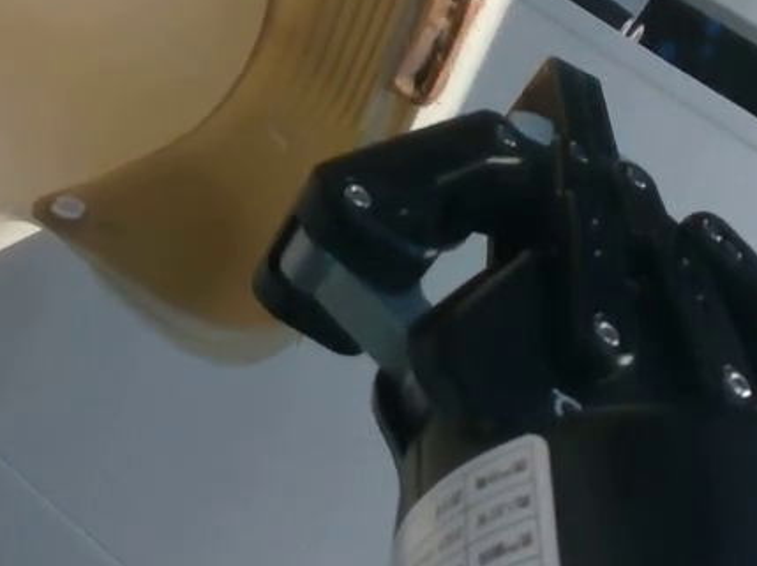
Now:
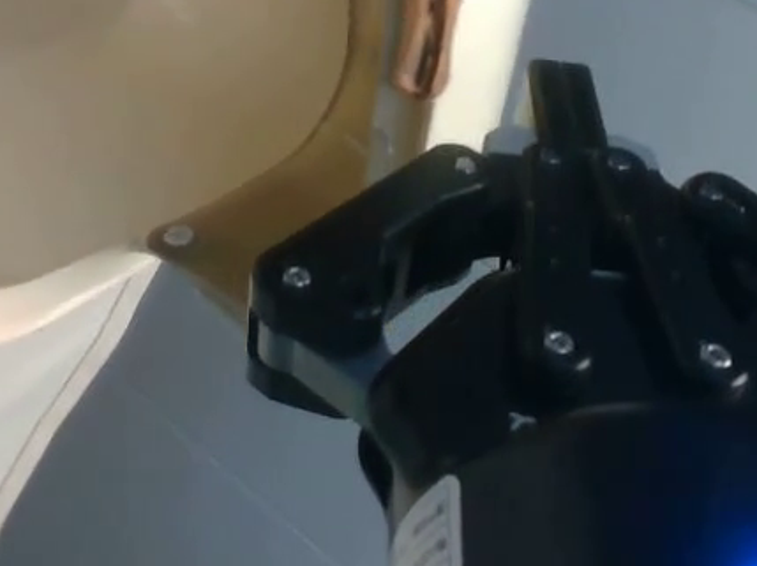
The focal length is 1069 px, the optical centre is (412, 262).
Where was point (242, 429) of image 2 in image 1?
[11, 406]
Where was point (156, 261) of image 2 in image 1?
[35, 235]
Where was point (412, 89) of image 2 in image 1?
[408, 92]
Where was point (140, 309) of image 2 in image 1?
out of view
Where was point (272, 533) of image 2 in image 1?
[35, 518]
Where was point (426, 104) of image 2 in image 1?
[413, 111]
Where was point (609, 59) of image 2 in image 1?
hidden
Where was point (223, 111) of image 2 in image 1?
[111, 78]
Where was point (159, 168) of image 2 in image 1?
[41, 132]
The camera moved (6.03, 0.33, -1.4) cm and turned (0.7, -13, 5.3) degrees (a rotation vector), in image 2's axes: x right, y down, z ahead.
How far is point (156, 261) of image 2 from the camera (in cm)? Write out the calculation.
In image 1: (35, 235)
Lens distortion: small
Without the rotation = (35, 235) rotated by (-0.7, 13, -5.3) degrees = (291, 271)
Parallax in x = 291 - 156 = 135 px
Pixels from centre = 291 - 412 = -121 px
Depth = (focal length * move right - pixels from centre * move ahead) / parallax = (1069 * 6.03 - (-121) * (-1.4)) / 135 = (6446.07 - 169.4) / 135 = 6276.67 / 135 = 46.5 cm
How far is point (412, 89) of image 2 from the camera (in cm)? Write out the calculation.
In image 1: (408, 92)
Lens distortion: small
Without the rotation = (408, 92) rotated by (-0.7, 13, -5.3) degrees = (638, 91)
Parallax in x = 638 - 412 = 226 px
Pixels from centre = 638 - 412 = 226 px
Depth = (focal length * move right - pixels from centre * move ahead) / parallax = (1069 * 6.03 - 226 * (-1.4)) / 226 = (6446.07 - (-316.4)) / 226 = 6762.47 / 226 = 29.9 cm
